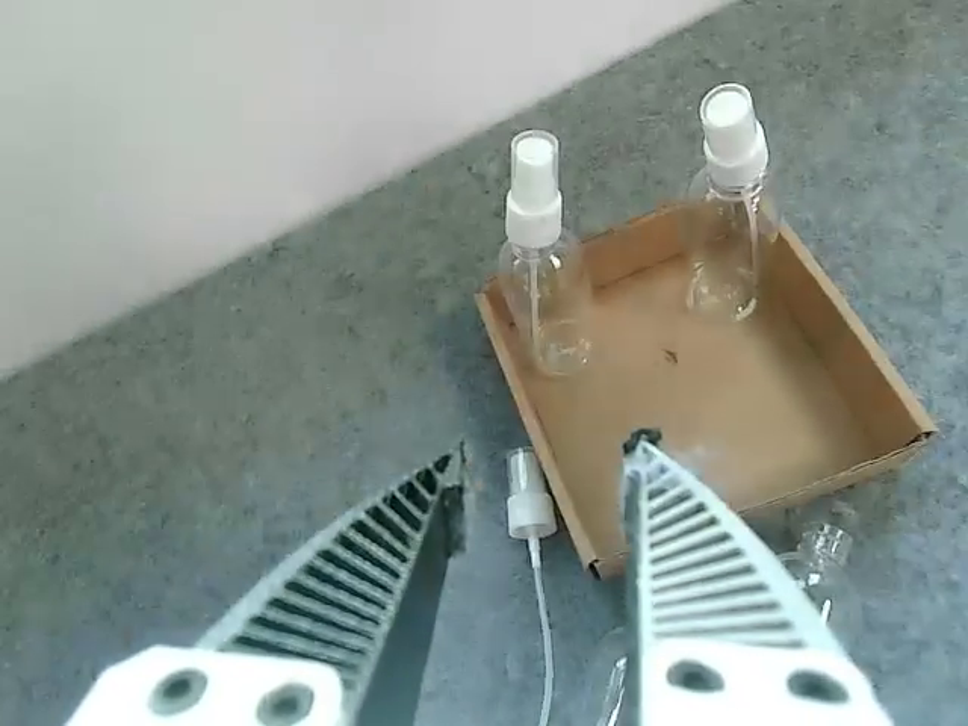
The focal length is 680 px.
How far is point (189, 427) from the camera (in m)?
0.41
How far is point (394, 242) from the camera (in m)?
0.44
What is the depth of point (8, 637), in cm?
37.9
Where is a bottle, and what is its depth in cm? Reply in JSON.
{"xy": [546, 286], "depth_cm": 30.6}
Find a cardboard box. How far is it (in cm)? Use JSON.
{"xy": [784, 404], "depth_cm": 33.2}
